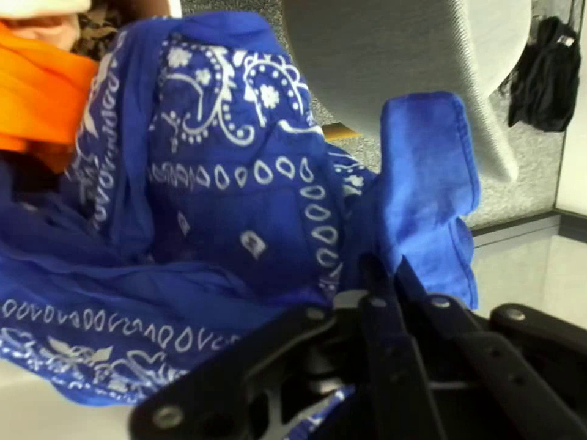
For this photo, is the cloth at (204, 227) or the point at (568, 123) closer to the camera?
The cloth at (204, 227).
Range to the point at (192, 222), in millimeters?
188 mm.
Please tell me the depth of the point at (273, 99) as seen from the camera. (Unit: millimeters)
184 mm.
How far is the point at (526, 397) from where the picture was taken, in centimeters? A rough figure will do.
8 cm.
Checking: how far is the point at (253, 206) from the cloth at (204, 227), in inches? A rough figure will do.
1 in.
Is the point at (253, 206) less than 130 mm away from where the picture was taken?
No.
